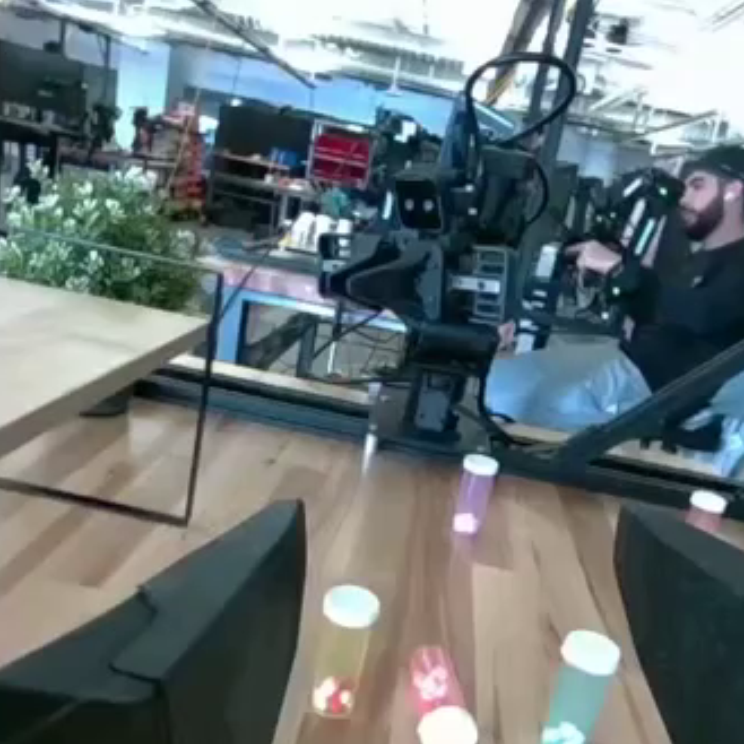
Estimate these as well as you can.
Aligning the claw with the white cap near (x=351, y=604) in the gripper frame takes 1.5 inches to the left and 6.0 inches down.
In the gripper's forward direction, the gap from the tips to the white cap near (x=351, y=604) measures 7.9 inches.
